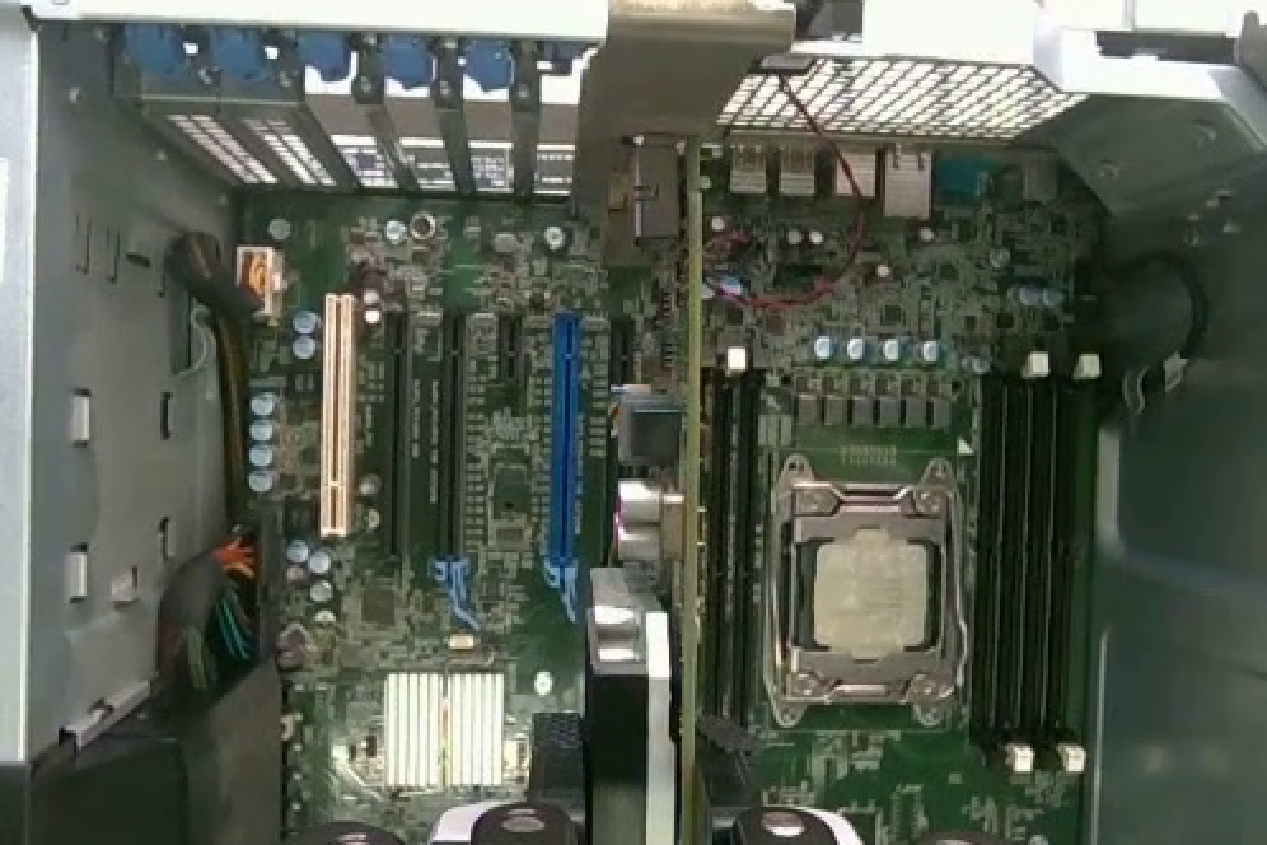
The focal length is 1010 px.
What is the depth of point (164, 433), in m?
0.30
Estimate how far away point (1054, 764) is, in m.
0.37
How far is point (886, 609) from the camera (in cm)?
37.5
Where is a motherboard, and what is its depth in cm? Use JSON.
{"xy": [451, 355], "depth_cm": 36.4}
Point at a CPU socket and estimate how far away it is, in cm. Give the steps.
Position in the image: (863, 604)
Endpoints: (866, 484), (866, 701)
Apparent span = 701 - 484 = 217 px
Physical span ≈ 8.1 cm
Depth = focal length * physical span / apparent span = 1010 * 8.1 / 217 = 37.7 cm
